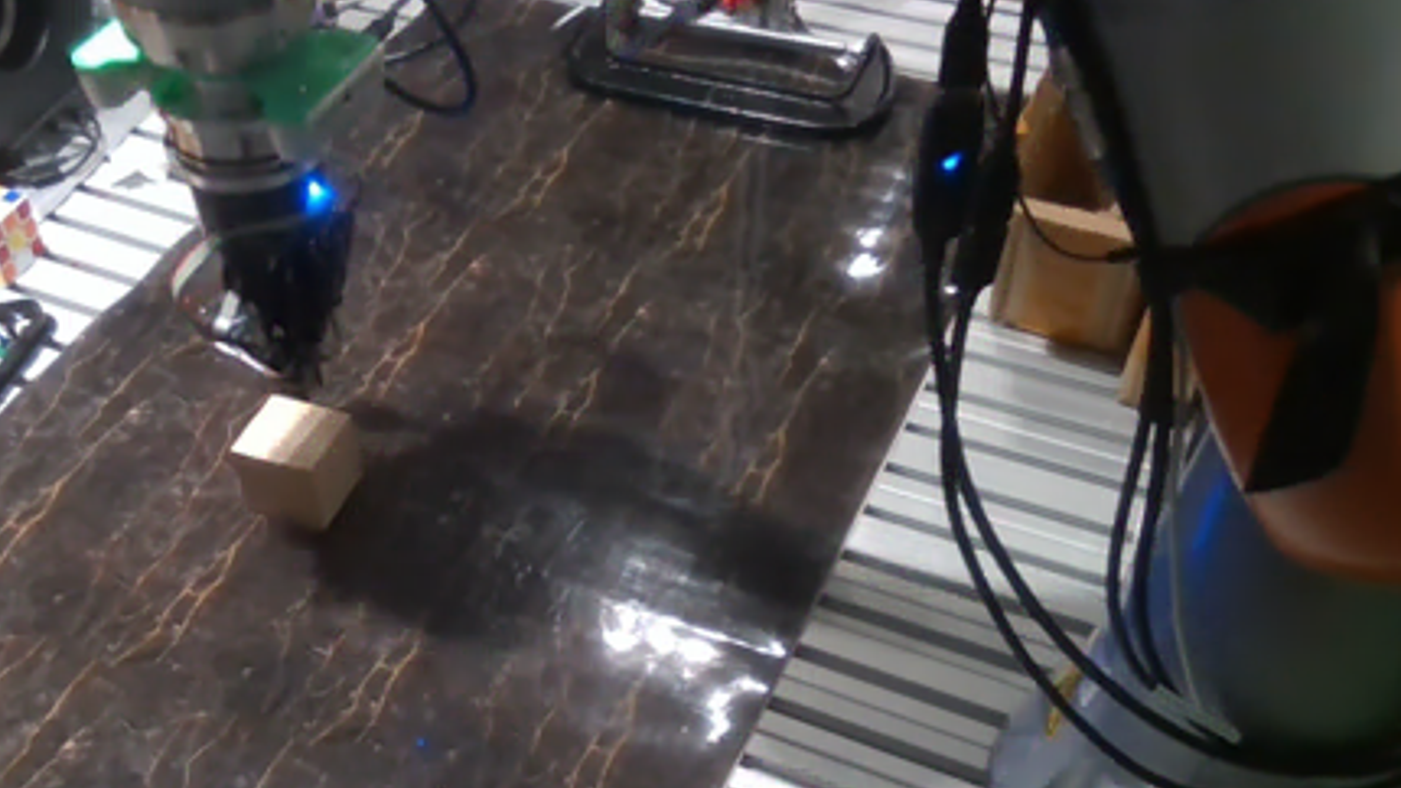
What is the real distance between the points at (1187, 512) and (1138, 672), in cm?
7.6
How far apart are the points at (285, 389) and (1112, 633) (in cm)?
50.8
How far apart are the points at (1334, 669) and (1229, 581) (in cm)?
5.6
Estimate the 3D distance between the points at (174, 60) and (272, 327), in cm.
19.5
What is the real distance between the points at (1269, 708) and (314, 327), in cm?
56.6
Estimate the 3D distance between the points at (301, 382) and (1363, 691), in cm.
60.3
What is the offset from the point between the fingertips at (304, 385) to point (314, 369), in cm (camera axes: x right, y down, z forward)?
0.8, -0.9, -0.9
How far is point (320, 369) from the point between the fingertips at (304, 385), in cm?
1.8
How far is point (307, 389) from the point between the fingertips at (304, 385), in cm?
1.9
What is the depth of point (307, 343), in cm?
93.0
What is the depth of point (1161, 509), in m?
0.699
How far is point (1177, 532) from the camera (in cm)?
68.8
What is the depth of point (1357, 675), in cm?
64.9
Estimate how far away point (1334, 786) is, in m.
0.666
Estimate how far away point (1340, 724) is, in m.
0.650
